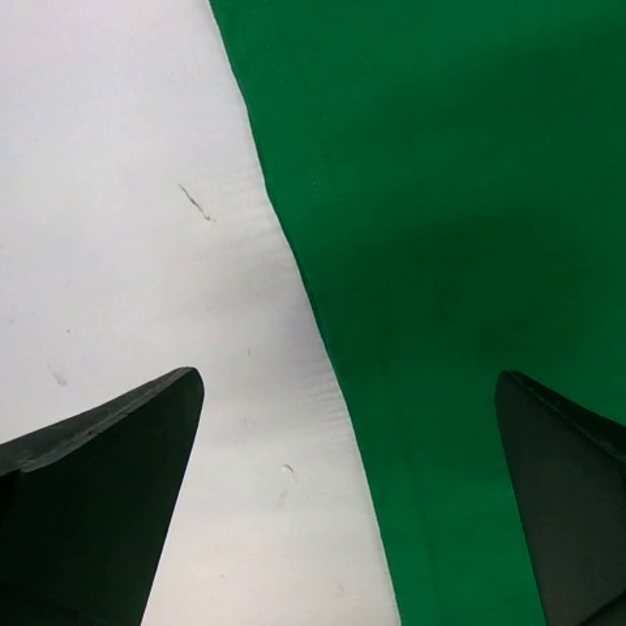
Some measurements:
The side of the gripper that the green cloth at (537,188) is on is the right.
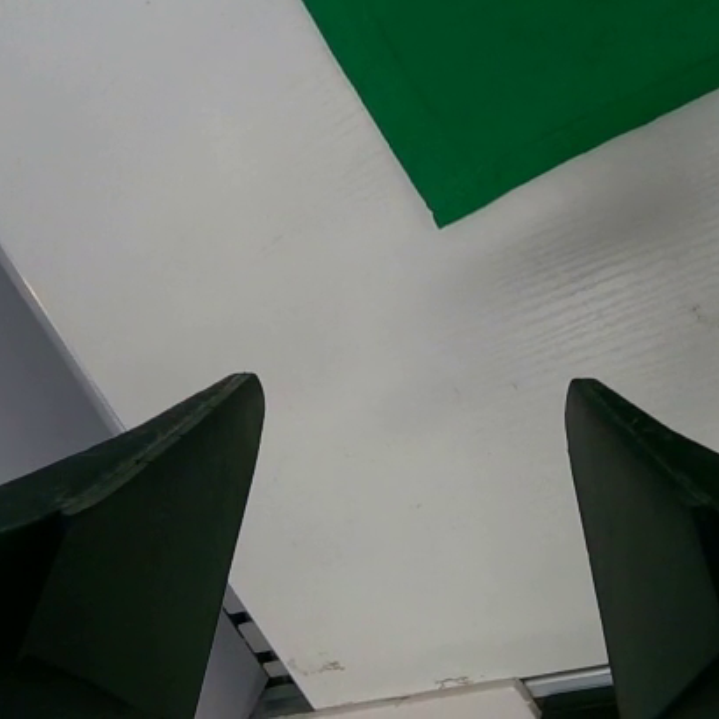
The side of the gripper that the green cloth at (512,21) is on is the right.
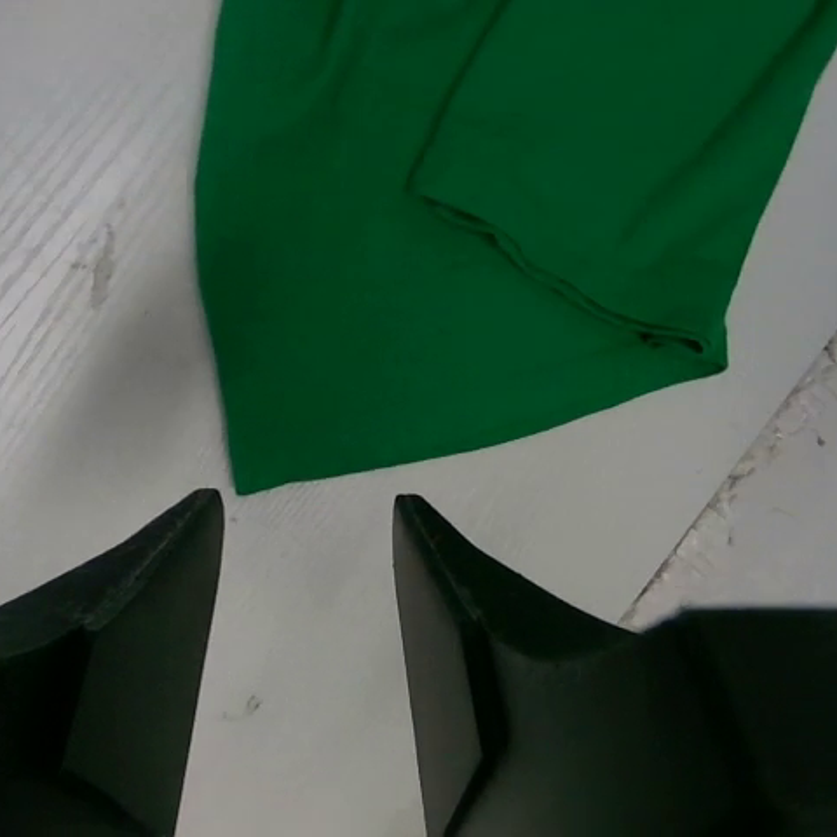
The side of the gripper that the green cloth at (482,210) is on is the right.
